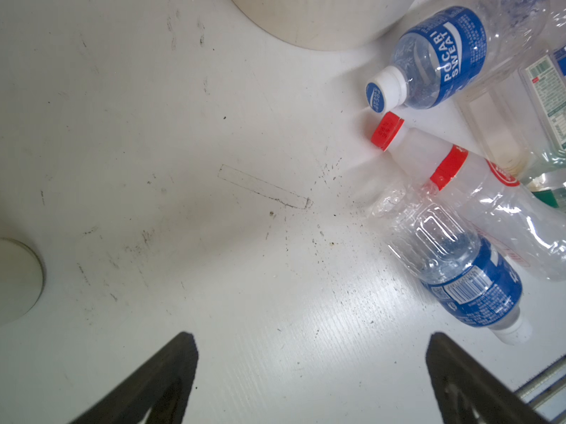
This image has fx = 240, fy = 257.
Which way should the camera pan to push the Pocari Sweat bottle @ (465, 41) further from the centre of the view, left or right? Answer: left
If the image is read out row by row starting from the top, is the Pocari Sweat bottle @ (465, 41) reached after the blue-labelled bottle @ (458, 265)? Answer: no
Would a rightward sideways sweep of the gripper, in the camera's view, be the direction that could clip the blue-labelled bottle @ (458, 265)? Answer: yes
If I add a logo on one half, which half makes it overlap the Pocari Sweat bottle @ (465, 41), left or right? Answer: right
